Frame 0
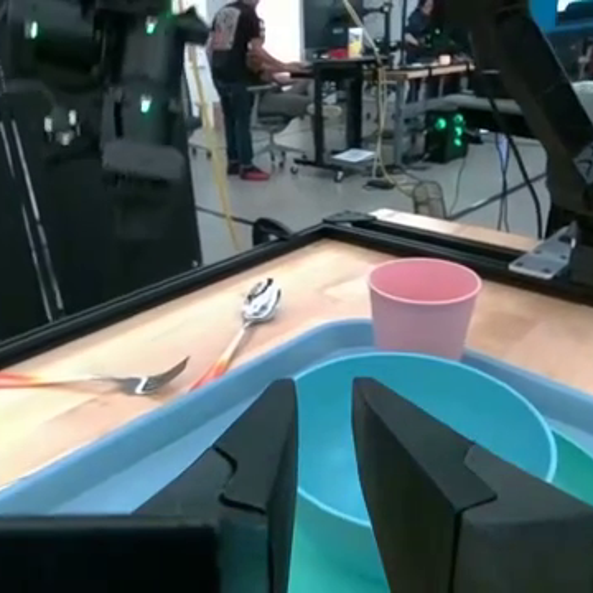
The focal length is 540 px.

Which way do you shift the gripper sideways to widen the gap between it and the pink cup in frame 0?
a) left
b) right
a)
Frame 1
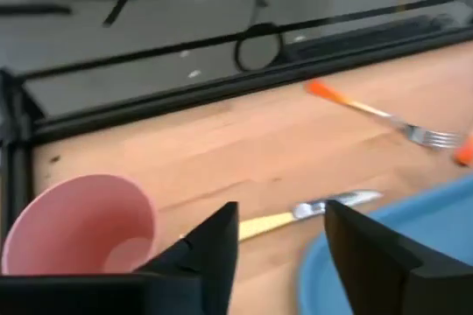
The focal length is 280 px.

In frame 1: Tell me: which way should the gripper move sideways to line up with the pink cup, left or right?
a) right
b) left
b)
